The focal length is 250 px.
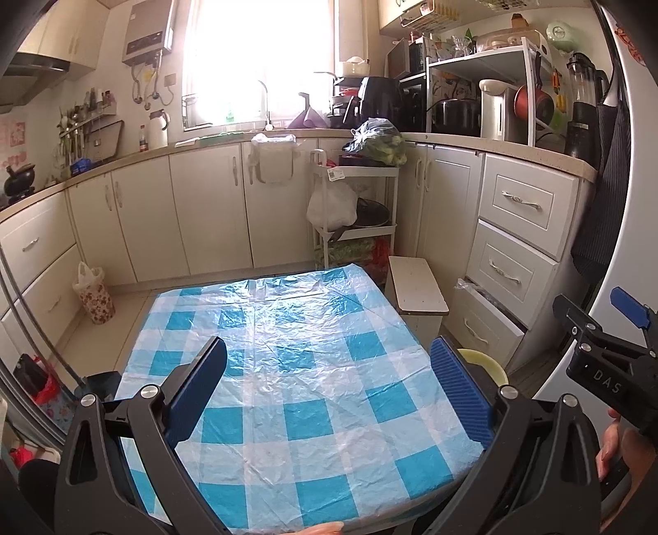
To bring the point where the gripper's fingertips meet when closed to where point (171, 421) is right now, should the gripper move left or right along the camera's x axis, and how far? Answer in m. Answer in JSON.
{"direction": "left", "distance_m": 0.050}

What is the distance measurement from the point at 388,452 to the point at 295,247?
117.4 centimetres

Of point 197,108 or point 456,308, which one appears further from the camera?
point 197,108

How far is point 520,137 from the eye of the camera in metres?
0.686

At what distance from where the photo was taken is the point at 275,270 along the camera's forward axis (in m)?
1.382

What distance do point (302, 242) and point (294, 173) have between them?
0.366m

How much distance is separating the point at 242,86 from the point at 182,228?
3.493 ft

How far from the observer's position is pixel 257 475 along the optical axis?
20.2 cm

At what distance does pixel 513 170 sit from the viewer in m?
0.528

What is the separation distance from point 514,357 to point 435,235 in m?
0.575

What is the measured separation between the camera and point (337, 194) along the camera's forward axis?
101.0cm

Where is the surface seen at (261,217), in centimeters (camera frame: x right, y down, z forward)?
(-32.6, -24.6, 121.8)

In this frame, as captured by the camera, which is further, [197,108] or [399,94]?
[197,108]

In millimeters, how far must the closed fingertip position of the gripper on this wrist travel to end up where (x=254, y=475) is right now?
223

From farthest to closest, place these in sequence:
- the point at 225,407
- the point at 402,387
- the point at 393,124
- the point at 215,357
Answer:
the point at 393,124 > the point at 402,387 > the point at 225,407 > the point at 215,357

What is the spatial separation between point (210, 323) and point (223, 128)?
1.510 meters

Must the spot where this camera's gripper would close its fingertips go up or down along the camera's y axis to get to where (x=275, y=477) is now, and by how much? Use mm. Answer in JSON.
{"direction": "down", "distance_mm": 195}

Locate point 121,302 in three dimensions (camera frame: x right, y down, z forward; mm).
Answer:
(-1212, 209, 1121)

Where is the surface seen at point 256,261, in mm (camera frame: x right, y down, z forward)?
(-383, -31, 1326)

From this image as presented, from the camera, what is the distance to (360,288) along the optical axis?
53.2 centimetres

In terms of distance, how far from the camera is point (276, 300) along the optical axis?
49.9 cm

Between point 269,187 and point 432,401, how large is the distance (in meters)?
1.120

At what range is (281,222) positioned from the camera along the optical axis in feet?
4.099

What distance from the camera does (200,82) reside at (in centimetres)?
125.4

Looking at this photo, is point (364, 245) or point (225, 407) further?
point (364, 245)

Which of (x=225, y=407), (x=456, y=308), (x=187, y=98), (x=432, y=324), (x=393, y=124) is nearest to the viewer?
(x=225, y=407)

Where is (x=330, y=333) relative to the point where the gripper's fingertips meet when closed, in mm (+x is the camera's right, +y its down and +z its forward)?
(5, 77, 289)
